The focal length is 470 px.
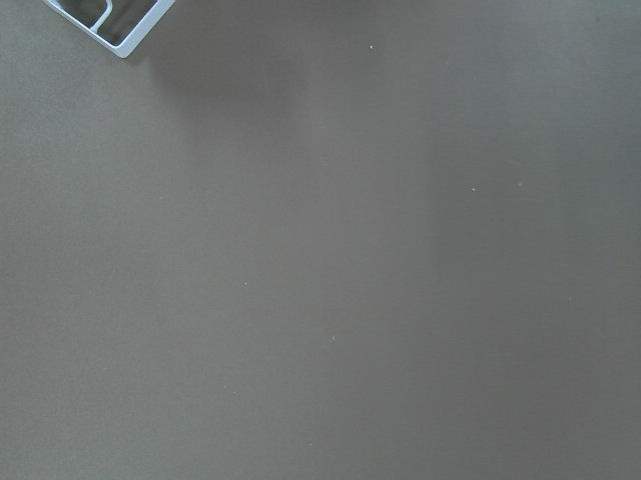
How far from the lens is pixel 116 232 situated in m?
0.340

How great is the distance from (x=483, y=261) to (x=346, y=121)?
14.6 cm

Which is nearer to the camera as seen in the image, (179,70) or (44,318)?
(44,318)

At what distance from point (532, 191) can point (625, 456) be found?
199 millimetres

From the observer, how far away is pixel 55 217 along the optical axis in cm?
34.1

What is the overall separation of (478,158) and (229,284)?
0.207 metres

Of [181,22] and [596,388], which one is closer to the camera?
[596,388]

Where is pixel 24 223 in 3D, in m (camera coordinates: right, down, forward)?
(-0.217, -0.014, 0.340)

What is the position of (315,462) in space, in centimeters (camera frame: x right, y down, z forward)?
(-0.3, 15.2, 32.3)

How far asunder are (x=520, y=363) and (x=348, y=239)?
0.152m

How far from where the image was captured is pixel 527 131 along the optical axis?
0.353 m

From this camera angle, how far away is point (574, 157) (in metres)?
0.351

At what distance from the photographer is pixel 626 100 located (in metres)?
0.358

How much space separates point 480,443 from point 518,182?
19.1 cm

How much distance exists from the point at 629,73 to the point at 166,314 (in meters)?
0.396

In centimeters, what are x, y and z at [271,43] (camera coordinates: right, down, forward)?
(-3.8, -15.4, 36.0)

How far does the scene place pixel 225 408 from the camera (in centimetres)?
32.6

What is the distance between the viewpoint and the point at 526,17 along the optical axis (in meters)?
0.365

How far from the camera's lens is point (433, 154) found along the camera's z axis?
13.80 inches

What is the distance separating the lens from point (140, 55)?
35.7 cm
